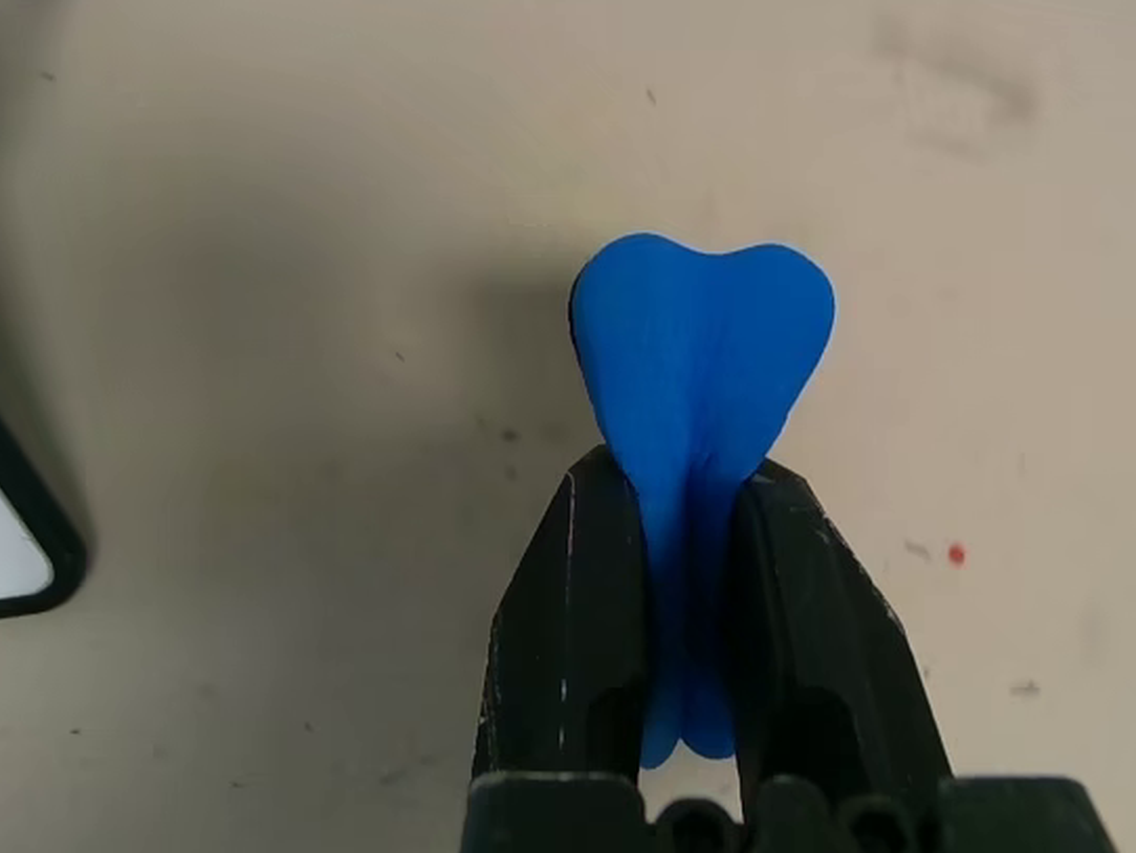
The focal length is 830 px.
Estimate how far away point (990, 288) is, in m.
0.150
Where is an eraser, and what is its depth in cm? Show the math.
Position in the image: (703, 369)
Endpoints: (703, 252), (703, 753)
Size in the image = 753 - 252 = 501 px
True size ≈ 6.8 cm
Depth = focal length × true size / size in the image = 830 × 6.8 / 501 = 11.3 cm
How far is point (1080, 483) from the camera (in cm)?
14.5
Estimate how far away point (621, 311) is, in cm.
10.7
